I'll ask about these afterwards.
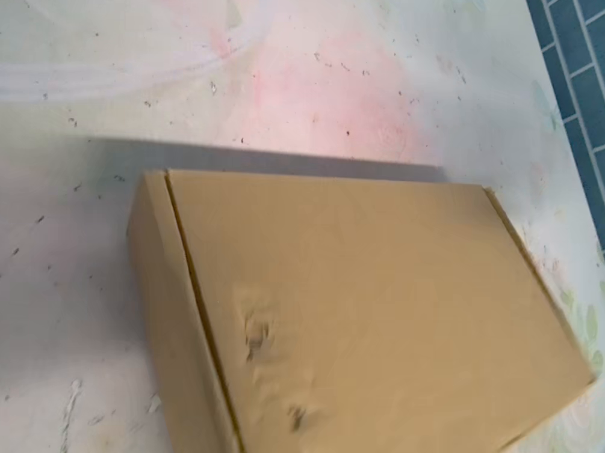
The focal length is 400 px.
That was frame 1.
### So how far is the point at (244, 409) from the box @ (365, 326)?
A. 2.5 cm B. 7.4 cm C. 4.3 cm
B.

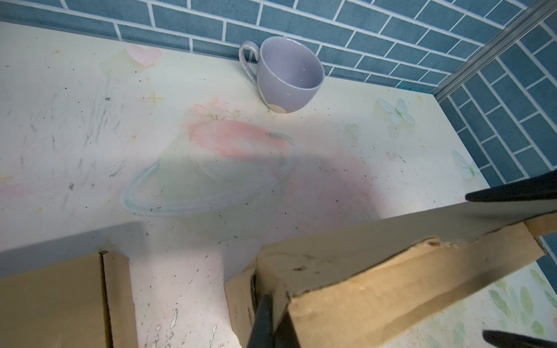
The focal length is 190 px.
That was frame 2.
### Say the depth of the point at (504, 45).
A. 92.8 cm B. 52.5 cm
B.

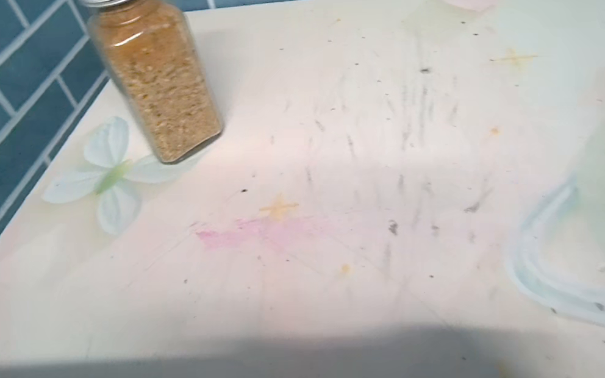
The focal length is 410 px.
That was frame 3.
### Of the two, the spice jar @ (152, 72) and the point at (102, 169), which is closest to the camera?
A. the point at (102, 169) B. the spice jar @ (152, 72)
B.

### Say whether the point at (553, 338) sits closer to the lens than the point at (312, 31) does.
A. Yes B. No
A.

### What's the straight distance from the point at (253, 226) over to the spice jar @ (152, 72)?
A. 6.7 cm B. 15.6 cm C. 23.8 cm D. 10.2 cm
D.

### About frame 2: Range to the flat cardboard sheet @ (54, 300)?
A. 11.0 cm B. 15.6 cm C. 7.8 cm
B.

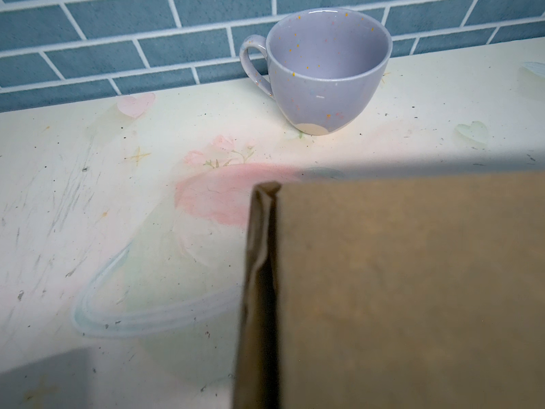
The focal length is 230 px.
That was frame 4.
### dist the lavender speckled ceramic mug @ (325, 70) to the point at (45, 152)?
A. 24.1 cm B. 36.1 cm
B.

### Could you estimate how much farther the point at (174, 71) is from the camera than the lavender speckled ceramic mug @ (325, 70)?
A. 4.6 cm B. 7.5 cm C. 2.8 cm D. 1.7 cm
B.

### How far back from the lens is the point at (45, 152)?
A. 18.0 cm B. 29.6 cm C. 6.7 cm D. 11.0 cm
B.

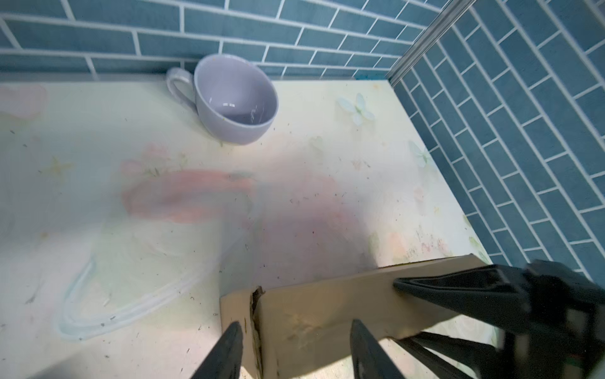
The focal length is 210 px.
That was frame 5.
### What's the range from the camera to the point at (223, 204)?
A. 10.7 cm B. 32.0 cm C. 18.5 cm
B.

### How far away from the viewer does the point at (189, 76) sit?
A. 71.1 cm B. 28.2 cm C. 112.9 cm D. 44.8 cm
B.

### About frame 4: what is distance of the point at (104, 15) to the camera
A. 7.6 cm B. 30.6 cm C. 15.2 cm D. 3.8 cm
B.

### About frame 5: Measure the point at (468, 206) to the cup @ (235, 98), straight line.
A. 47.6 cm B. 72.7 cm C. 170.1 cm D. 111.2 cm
B.

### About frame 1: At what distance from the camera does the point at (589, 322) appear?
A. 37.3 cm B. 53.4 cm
B.

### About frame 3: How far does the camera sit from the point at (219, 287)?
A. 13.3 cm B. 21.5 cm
B.

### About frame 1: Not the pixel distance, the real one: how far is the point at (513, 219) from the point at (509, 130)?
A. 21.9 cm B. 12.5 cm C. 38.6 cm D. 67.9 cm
B.

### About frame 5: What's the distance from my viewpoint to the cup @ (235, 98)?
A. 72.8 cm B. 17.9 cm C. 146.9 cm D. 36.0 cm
D.

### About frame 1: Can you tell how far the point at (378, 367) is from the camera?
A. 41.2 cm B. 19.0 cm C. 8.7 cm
B.

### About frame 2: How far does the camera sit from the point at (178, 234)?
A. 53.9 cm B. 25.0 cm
B.

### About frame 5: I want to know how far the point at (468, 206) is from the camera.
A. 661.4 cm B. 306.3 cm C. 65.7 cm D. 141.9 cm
C.

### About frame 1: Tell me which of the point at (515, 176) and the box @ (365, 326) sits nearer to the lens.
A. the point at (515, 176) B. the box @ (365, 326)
B.

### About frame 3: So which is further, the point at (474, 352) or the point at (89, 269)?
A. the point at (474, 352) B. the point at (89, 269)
B.

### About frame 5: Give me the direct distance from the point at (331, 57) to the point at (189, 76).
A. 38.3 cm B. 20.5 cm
A.

